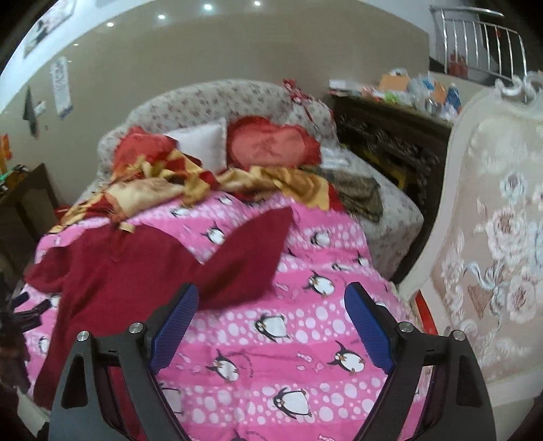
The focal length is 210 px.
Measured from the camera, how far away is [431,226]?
65.1 centimetres

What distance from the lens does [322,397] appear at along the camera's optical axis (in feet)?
0.699

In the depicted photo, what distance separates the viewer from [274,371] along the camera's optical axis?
0.841 feet

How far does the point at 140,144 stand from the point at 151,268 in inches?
27.14

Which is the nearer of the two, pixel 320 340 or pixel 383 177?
pixel 320 340

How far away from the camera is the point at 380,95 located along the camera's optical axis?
2.526 feet

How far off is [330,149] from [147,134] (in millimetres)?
902

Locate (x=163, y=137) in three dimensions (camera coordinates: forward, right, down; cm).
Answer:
(74.3, -46.2, -38.5)

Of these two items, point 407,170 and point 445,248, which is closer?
point 445,248

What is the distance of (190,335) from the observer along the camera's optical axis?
29.4 cm

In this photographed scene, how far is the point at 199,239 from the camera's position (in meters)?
0.415

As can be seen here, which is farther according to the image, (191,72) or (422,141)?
(191,72)

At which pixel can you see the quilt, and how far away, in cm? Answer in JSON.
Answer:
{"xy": [288, 339], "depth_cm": 28.9}

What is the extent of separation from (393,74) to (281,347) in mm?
1705

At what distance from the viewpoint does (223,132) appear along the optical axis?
866mm

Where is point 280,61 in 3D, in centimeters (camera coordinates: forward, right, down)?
(98.1, 5.1, -102.0)

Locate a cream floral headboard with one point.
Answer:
(492,237)

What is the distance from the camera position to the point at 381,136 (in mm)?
853

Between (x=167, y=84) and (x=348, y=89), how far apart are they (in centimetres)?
109.5
